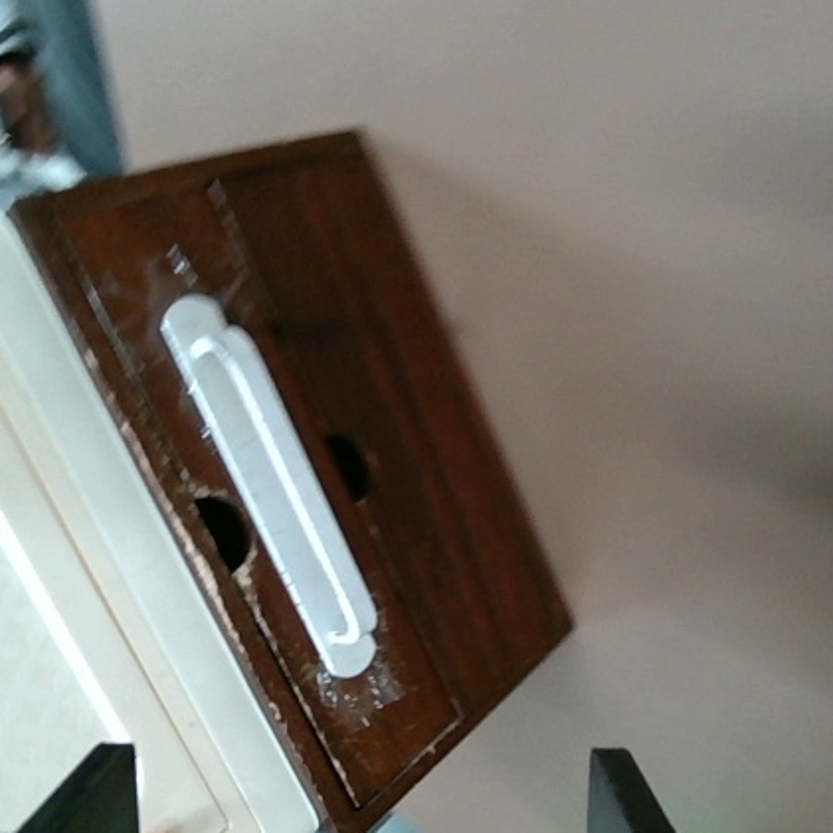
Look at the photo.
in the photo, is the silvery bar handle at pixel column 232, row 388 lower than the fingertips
no
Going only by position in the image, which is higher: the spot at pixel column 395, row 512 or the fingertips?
the spot at pixel column 395, row 512
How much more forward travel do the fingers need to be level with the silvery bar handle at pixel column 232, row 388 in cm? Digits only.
22.4
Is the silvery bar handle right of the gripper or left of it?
left
